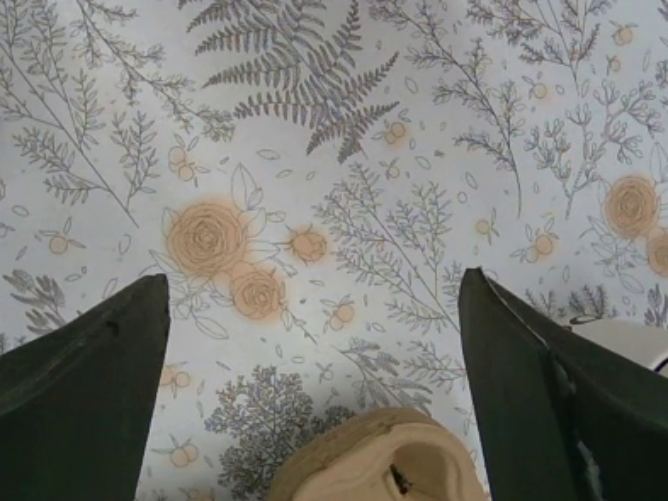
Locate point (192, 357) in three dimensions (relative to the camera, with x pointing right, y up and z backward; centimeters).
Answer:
(-7.7, -5.8, -36.9)

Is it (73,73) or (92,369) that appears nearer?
(92,369)

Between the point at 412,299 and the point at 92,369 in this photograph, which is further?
the point at 412,299

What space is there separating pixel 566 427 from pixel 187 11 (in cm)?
31.8

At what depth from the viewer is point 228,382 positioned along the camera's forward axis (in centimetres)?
37.5

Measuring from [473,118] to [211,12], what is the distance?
0.162 metres

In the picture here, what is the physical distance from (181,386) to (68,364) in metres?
0.285

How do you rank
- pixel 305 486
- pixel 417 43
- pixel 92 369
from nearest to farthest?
1. pixel 92 369
2. pixel 305 486
3. pixel 417 43

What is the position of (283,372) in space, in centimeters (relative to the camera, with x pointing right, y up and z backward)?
(-2.9, -6.9, -38.2)

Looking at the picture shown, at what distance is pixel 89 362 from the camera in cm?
10.0

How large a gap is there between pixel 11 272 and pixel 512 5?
319mm

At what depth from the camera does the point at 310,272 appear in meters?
0.379

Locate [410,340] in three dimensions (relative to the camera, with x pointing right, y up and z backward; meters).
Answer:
(0.045, -0.052, -0.398)

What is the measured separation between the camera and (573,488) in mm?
87

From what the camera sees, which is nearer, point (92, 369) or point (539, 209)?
point (92, 369)

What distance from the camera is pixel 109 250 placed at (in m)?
0.352

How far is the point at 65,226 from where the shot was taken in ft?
1.132

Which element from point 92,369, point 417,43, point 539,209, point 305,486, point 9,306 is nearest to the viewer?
point 92,369

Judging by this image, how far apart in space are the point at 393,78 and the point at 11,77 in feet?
0.671

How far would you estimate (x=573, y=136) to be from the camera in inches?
16.09

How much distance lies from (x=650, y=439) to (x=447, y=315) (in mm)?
337

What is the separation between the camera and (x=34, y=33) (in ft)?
1.082

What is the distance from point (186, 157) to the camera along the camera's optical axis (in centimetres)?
35.5
